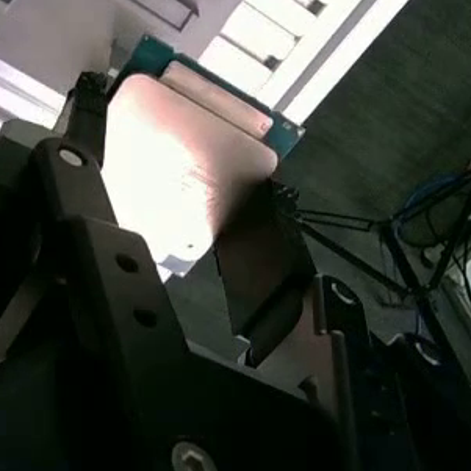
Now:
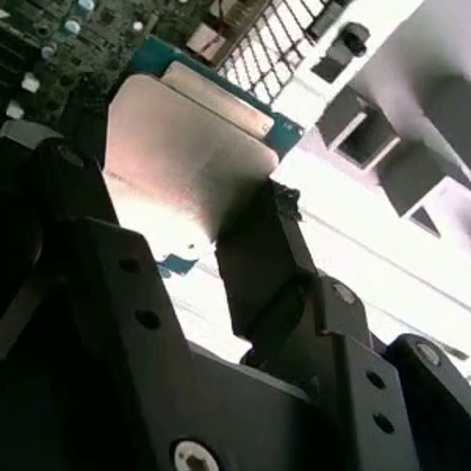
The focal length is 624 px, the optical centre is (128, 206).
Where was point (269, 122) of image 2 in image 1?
moved
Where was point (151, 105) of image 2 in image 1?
moved
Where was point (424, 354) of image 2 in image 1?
on the gripper
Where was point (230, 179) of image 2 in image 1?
moved
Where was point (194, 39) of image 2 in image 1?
out of view
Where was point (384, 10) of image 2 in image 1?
out of view
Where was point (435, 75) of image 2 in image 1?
out of view
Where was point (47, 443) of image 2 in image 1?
on the gripper
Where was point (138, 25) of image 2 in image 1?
out of view
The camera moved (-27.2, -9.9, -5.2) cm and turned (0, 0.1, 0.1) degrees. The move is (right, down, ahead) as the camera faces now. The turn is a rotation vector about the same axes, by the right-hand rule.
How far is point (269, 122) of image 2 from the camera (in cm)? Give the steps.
In image 1: it moved, so can't triangulate
Estimated depth ≈ 14.2 cm
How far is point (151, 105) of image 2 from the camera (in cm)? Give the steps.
In image 1: it moved, so can't triangulate
Estimated depth ≈ 14.1 cm
